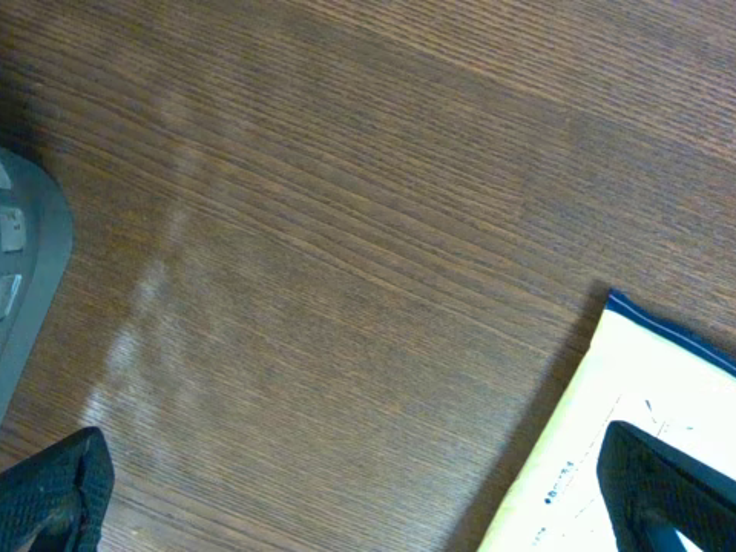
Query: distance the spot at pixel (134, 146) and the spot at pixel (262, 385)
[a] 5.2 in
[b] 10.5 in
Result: a
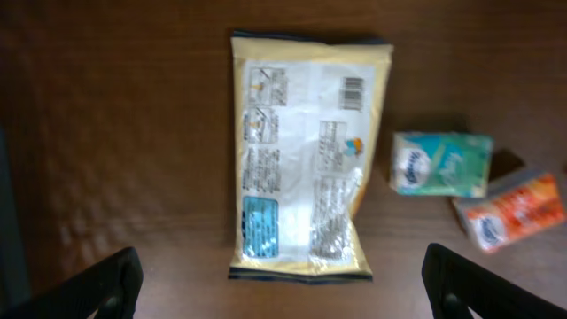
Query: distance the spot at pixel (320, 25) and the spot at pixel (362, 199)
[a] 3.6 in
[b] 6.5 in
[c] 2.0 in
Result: b
